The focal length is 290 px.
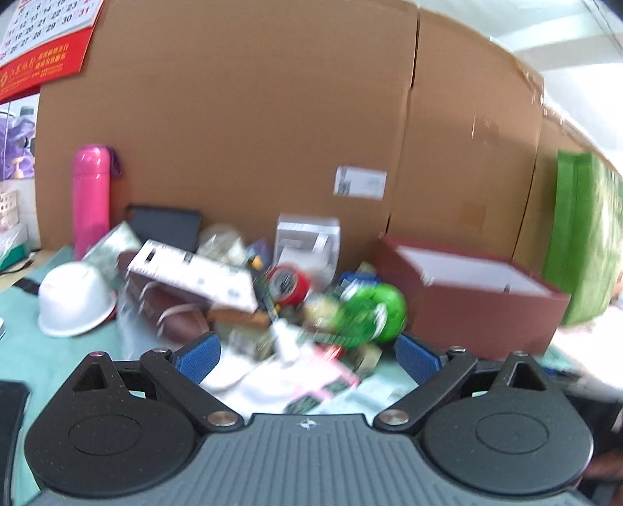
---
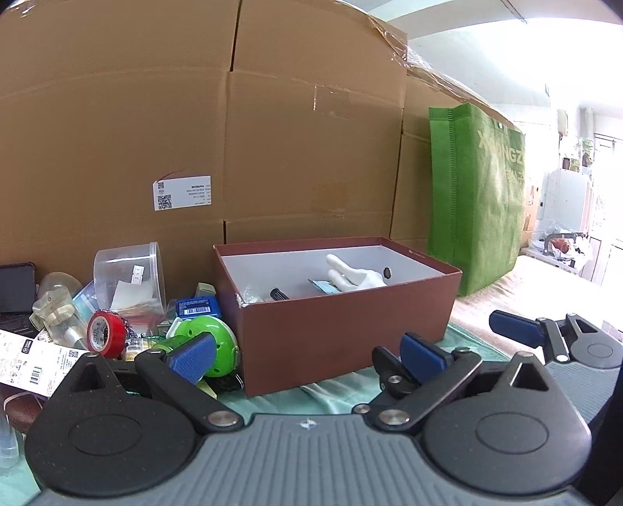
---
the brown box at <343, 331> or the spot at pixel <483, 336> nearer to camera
The brown box at <343, 331>.
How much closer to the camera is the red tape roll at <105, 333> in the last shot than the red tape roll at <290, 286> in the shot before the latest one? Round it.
9 centimetres.
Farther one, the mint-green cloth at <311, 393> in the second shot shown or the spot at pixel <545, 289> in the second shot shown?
The spot at pixel <545, 289> in the second shot shown.
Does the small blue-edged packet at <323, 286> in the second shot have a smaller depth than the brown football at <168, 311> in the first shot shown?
No.
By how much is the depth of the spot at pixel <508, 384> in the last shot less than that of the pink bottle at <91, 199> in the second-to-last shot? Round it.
28 centimetres.
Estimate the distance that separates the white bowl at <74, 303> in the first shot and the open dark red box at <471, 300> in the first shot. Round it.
44 centimetres.
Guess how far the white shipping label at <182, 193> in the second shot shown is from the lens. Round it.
36 centimetres.
